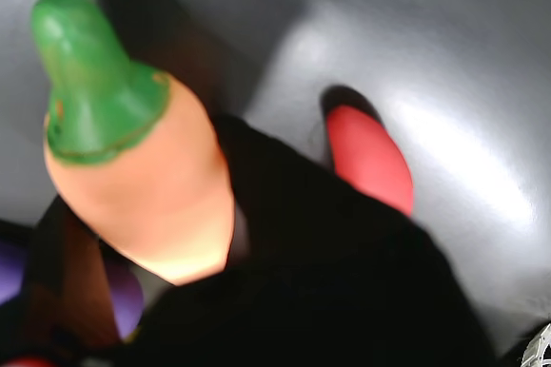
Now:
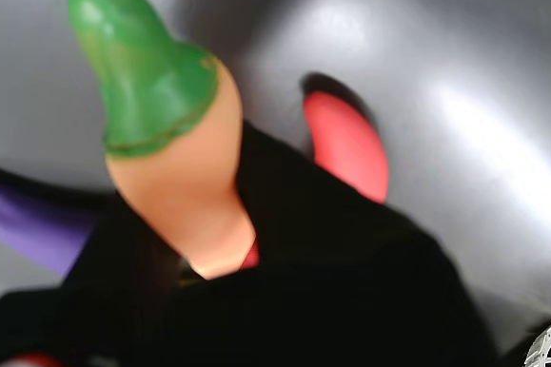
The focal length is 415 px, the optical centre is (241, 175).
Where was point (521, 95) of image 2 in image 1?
[545, 101]
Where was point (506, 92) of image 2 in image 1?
[532, 99]
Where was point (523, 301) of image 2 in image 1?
[521, 309]
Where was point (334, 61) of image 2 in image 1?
[366, 68]
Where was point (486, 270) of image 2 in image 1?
[491, 284]
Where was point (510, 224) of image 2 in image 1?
[519, 236]
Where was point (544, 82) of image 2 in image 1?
out of view
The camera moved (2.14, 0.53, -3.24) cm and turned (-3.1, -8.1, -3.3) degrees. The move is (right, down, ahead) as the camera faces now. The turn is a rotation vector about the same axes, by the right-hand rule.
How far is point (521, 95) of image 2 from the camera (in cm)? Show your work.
Same point in image 1: (545, 101)
Lens distortion: too large to triangulate
Depth by eye: about 13.4 cm
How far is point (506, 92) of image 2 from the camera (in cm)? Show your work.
Same point in image 1: (532, 99)
Lens distortion: too large to triangulate
Depth by eye: about 13.4 cm
